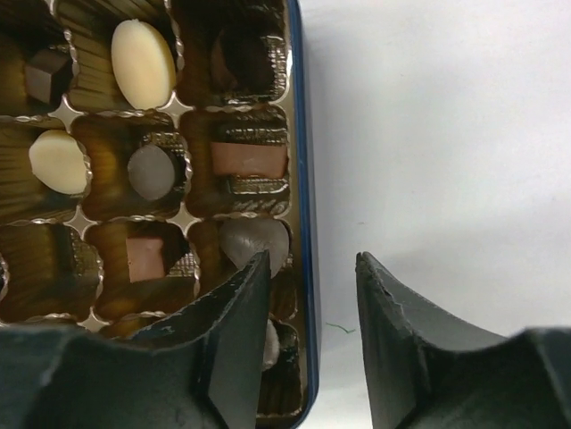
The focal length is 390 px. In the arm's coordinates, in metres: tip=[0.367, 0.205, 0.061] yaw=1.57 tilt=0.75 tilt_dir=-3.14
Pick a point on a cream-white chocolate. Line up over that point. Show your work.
Cream-white chocolate: at (57, 156)
Spot straight below the gripper: (312, 259)
Gap right in the picture ~ -0.115 m
Gap up in the picture ~ 0.041 m
Picture right, in the arm's axes = (cos(yaw), sin(yaw)) = (cos(1.57), sin(1.57)) = (0.001, 1.000)
Picture up, in the arm's axes = (-sin(yaw), cos(yaw)) = (-1.000, 0.001)
Move = gap right * picture right + gap up * picture up = -0.115 * (0.001, 1.000) + 0.041 * (-1.000, 0.001) = (-0.041, -0.115) m
Goal = tip + move = (0.367, 0.205) + (-0.041, -0.115) = (0.326, 0.090) m
Length of the move = sqrt((-0.041)**2 + (-0.115)**2) = 0.122 m
Already lined up (within 0.02 m)? 0.122 >= 0.02, so no
